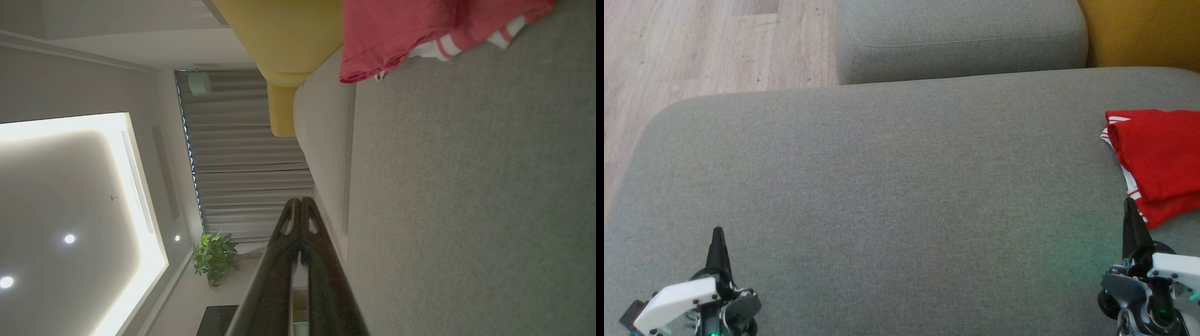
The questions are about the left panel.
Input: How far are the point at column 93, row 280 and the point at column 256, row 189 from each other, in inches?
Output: 93.0
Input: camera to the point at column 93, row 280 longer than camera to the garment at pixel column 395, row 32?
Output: Yes
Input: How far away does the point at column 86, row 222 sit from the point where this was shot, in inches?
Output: 89.2
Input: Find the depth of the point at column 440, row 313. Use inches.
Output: 6.5
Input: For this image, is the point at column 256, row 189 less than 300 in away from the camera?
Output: Yes
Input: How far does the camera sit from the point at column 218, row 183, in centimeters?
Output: 389.9
